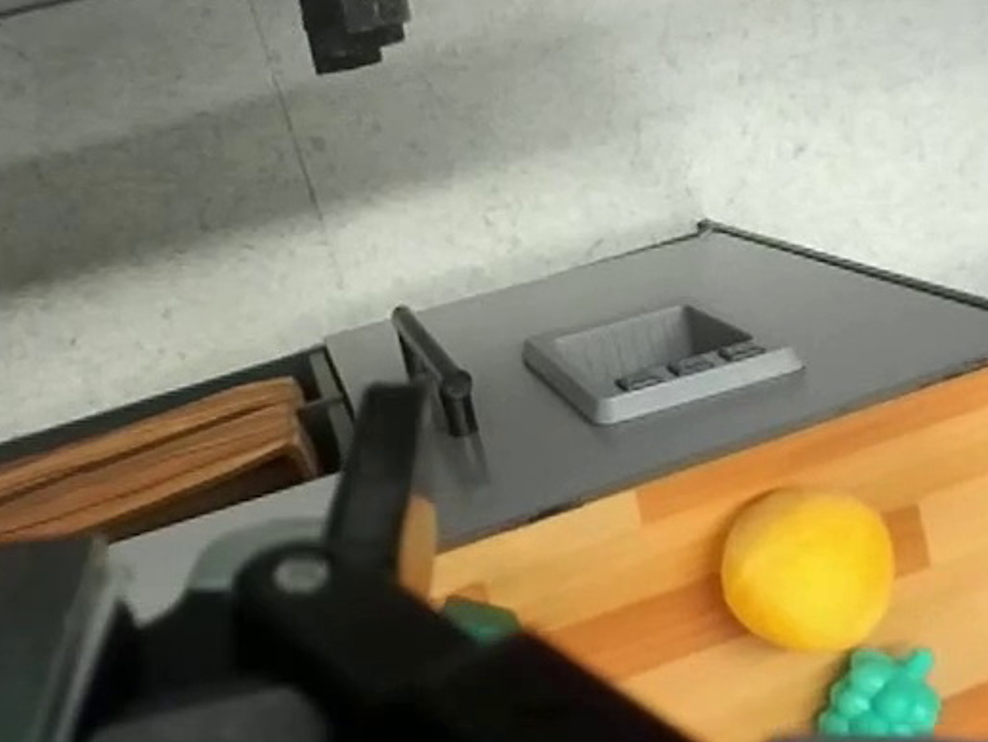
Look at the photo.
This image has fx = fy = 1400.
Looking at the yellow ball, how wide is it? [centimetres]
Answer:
6.9
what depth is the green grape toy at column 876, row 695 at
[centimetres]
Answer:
57.5
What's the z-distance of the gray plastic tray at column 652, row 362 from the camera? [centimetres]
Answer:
82.4
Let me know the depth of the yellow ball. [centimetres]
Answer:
55.4
